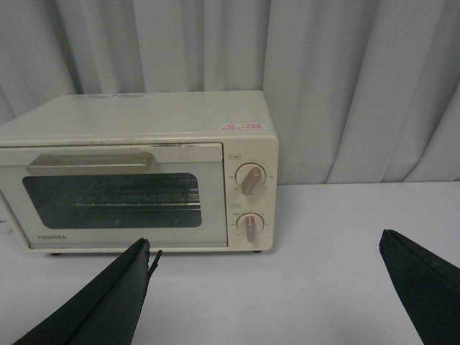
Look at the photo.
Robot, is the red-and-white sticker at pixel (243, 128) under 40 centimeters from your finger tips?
yes
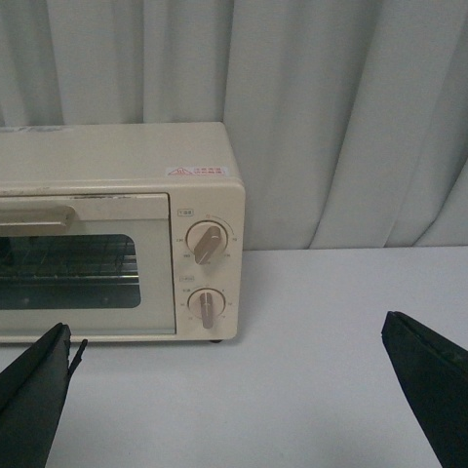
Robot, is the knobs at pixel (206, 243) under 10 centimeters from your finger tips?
no
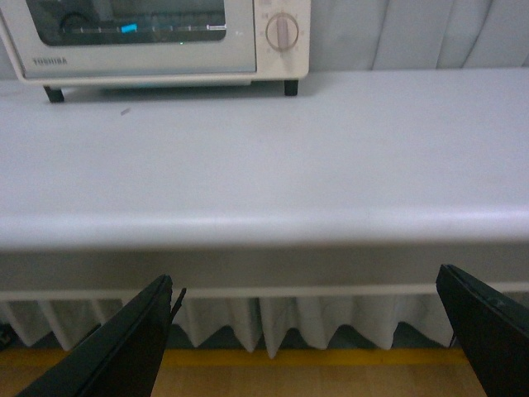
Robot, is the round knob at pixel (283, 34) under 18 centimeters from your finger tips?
no
